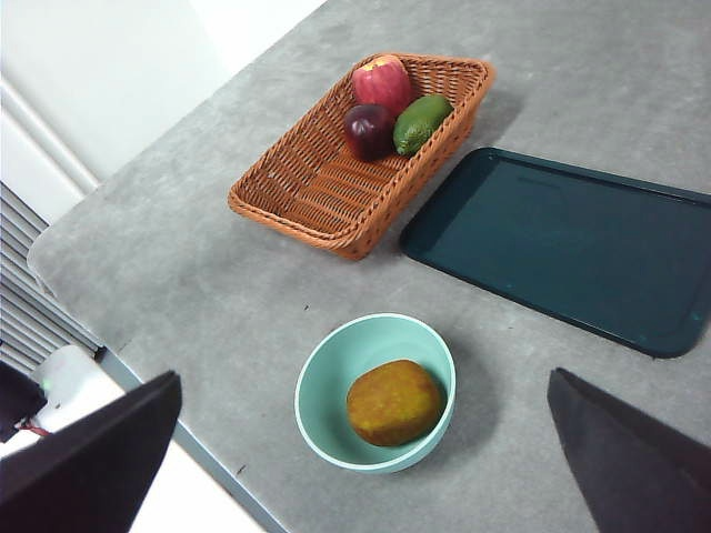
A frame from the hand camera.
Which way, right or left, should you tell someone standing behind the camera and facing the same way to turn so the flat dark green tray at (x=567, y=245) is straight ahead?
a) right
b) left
a)
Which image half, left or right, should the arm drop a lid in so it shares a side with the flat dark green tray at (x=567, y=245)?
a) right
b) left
a)
